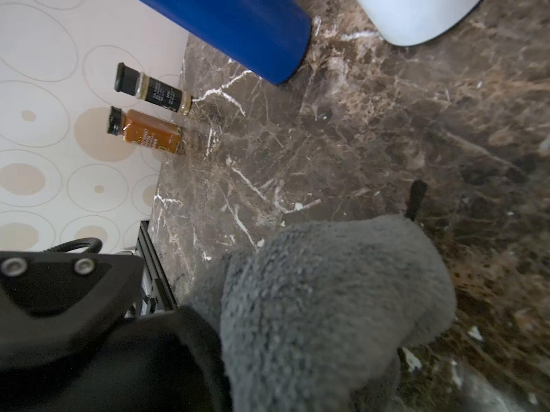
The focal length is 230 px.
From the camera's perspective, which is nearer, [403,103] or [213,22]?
[403,103]

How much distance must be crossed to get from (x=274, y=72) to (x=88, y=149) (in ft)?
1.577

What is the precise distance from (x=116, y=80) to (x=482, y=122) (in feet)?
1.457

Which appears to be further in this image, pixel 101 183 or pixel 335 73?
pixel 101 183

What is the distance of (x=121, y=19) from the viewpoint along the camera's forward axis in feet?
1.506

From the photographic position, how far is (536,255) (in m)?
0.087

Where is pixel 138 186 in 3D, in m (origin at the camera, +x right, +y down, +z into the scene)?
(-0.326, -0.043, 0.579)

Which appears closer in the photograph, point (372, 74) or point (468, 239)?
point (468, 239)

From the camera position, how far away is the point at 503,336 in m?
0.092

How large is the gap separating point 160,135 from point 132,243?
0.330 m

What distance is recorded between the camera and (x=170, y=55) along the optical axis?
518mm

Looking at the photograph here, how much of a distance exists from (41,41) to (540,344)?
67.7 cm

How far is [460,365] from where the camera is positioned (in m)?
0.103

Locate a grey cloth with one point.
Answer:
(319,302)

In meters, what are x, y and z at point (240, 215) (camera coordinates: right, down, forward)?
(-0.038, 0.010, 0.261)

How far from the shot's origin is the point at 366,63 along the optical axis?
6.15 inches

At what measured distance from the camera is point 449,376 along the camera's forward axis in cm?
10.5

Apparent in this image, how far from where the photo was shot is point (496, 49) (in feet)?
0.337
